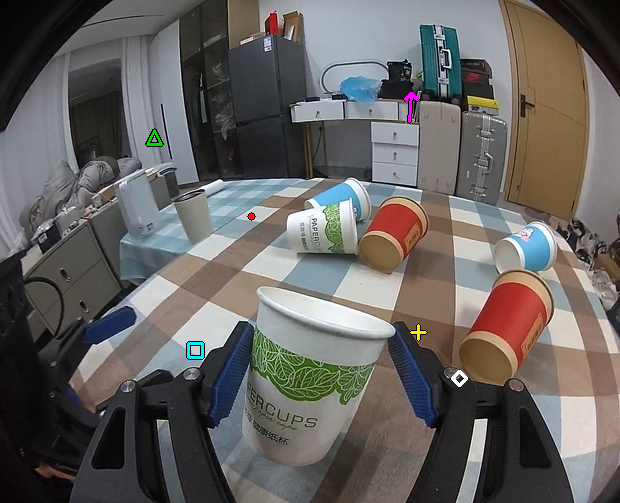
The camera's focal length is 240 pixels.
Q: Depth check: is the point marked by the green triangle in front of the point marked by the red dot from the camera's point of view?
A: No
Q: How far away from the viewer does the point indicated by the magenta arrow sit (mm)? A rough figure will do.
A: About 1296 mm
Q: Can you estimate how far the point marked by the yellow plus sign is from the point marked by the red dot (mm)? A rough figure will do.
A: About 378 mm
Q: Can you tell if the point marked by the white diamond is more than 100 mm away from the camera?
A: No
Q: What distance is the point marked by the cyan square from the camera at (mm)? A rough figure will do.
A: About 196 mm
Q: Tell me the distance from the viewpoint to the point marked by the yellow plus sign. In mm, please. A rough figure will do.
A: About 197 mm
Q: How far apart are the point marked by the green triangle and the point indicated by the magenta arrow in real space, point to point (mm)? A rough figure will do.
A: About 3268 mm
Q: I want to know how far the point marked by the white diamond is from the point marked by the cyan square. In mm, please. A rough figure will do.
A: About 217 mm
